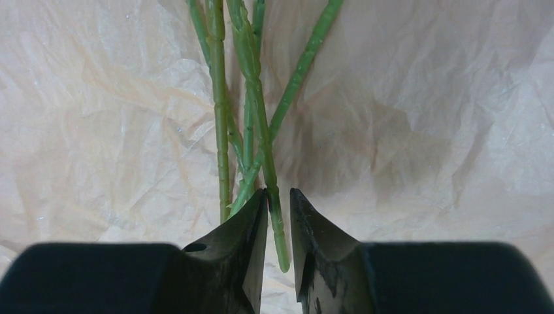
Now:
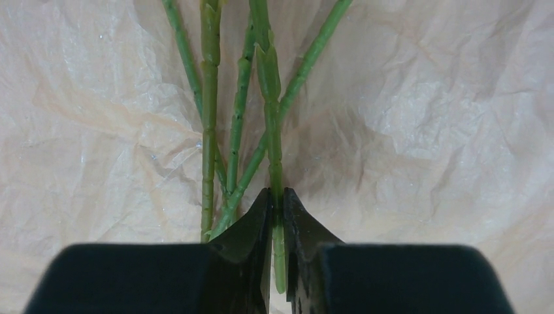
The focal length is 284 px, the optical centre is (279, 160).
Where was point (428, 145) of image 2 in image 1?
[449, 122]
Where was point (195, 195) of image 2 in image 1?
[215, 166]
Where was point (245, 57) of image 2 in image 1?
[254, 31]
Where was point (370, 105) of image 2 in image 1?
[381, 77]
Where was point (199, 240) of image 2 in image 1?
[219, 207]
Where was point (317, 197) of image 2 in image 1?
[331, 175]
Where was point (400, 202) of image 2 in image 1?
[416, 183]
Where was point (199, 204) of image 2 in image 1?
[218, 175]
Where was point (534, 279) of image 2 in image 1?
out of view
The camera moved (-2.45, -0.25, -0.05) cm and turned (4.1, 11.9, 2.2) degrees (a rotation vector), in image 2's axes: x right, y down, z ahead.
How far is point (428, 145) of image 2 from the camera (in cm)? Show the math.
In image 1: (449, 122)
Lens distortion: small
With the camera's turn undone = (449, 122) rotated by (-4.1, -11.9, -2.2) degrees = (375, 140)
Parallax in x = 375 - 428 = -53 px
Pixels from centre = 375 - 279 = 96 px
Depth = (focal length * move right - pixels from centre * move ahead) / parallax = (284 * (-2.45) - 96 * (-0.05)) / (-53) = (-695.8 - (-4.8)) / (-53) = -691 / (-53) = 13.0 cm
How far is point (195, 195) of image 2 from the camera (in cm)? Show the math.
In image 1: (215, 166)
Lens distortion: small
With the camera's turn undone = (215, 166) rotated by (-4.1, -11.9, -2.2) degrees = (149, 191)
Parallax in x = 149 - 195 = -46 px
Pixels from centre = 149 - 279 = -130 px
Depth = (focal length * move right - pixels from centre * move ahead) / parallax = (284 * (-2.45) - (-130) * (-0.05)) / (-46) = (-695.8 - 6.5) / (-46) = -702.3 / (-46) = 15.3 cm
